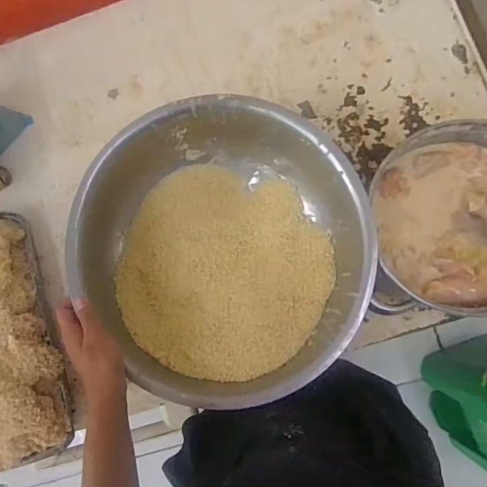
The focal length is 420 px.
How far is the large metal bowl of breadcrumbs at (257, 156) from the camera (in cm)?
57.3
